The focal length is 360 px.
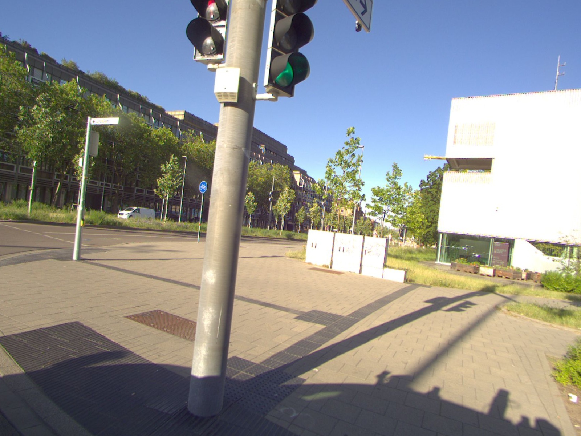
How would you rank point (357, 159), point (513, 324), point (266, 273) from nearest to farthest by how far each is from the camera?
point (513, 324) < point (266, 273) < point (357, 159)

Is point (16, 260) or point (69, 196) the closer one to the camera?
point (16, 260)

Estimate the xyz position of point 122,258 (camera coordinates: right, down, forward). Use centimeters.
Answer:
(-500, 116, 1053)

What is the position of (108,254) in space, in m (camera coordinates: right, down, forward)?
(-5.59, 1.09, 10.80)

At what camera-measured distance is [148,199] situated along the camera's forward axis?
70.1 metres

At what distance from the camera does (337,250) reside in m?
14.2

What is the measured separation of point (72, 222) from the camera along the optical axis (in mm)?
19424

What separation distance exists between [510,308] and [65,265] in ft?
34.9

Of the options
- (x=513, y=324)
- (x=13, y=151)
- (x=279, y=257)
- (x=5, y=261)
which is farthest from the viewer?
(x=13, y=151)

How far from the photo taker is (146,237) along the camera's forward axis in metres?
19.3

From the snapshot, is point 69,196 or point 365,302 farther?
point 69,196

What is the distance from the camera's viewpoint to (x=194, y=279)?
8.23 meters

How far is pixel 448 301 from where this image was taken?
942 centimetres

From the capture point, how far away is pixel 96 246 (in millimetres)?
13073

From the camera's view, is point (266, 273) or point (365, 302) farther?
point (266, 273)

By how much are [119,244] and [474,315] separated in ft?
42.9

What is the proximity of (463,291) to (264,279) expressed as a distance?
25.2ft

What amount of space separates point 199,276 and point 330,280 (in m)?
4.03

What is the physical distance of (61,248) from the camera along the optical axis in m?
11.3

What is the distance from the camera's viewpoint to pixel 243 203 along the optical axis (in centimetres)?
277

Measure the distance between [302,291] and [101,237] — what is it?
1212cm

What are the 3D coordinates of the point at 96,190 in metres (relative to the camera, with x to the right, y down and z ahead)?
(-32.66, -4.44, 59.56)

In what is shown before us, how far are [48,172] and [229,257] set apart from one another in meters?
61.6
